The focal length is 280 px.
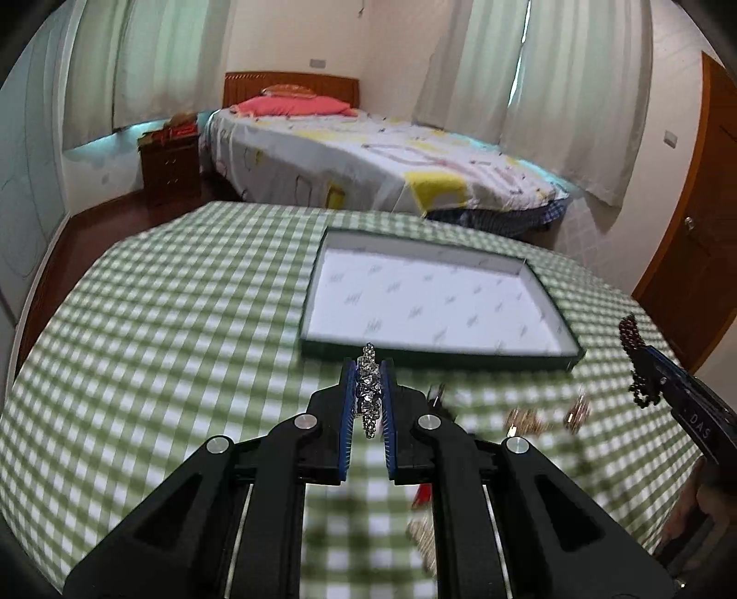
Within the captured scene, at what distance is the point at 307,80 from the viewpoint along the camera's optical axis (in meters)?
1.955

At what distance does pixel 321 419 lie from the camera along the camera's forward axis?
7.7 centimetres

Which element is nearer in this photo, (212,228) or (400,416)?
(400,416)

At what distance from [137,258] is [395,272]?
1.313 feet

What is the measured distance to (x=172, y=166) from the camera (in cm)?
144.1

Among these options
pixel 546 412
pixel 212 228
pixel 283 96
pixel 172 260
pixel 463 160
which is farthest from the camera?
pixel 283 96

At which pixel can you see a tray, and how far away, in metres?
(548,364), 0.270 metres

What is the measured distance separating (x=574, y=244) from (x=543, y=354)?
1675mm

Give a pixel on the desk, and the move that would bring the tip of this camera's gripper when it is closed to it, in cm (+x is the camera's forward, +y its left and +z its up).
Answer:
(184,323), offset (12.9, 19.8, 0.7)

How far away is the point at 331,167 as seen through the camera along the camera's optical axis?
713 millimetres

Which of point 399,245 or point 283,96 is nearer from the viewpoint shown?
point 399,245

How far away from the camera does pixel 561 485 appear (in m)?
0.043

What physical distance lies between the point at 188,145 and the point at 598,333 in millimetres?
2228

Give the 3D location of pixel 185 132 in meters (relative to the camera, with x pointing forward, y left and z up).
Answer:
(1.392, 1.245, 1.120)

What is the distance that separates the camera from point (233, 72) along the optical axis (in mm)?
1521

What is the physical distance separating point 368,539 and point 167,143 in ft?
7.020

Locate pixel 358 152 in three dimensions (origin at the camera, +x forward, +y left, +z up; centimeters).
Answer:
(66.4, 2.6, 37.2)

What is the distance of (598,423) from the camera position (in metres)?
0.225

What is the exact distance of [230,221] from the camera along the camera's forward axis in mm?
435
